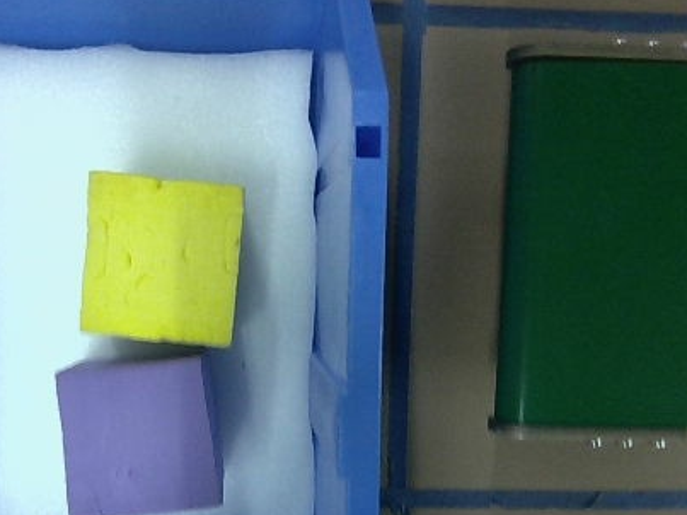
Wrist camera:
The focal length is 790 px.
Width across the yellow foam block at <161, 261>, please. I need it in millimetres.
58
